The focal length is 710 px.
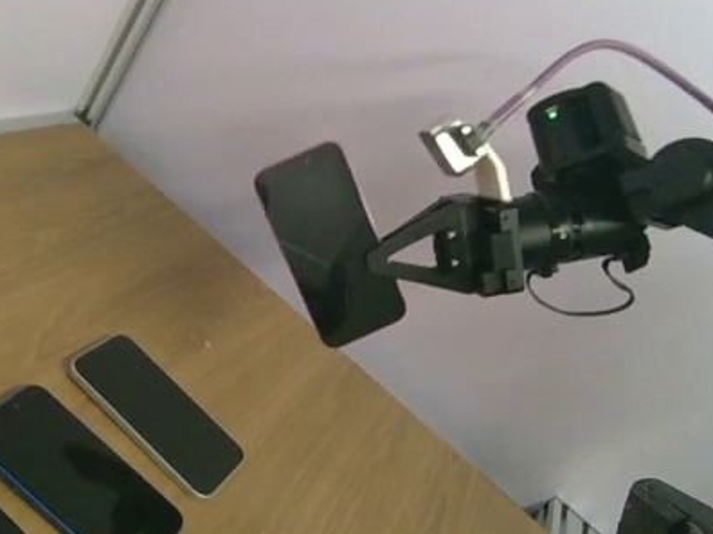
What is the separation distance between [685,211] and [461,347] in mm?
357

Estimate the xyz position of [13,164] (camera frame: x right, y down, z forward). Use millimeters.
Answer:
(-337, -101, 661)

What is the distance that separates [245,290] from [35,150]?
0.265m

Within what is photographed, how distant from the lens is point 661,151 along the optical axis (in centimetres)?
50.3

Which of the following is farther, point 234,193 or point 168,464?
point 234,193

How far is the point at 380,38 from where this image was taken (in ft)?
2.439

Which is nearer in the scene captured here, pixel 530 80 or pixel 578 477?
pixel 530 80

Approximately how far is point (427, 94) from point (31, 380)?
47.8cm

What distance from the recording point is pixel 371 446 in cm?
68.5

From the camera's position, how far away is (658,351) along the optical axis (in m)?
0.753

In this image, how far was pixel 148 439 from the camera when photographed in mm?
504

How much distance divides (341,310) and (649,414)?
419 millimetres

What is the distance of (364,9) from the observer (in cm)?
73.9

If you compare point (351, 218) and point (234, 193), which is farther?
point (234, 193)

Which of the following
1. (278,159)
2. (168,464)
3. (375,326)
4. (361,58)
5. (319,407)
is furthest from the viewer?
(278,159)

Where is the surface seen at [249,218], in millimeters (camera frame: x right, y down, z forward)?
(-129, -58, 837)

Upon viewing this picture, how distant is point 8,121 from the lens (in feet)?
2.377

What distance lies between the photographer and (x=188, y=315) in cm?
65.7

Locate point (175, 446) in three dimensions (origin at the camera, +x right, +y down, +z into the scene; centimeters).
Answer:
(-13.6, 13.5, 51.6)

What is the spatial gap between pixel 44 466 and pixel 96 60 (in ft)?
1.786

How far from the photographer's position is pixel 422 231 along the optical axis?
52.1 cm

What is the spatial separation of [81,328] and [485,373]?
1.479ft

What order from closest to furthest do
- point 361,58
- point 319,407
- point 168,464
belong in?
point 168,464 → point 319,407 → point 361,58
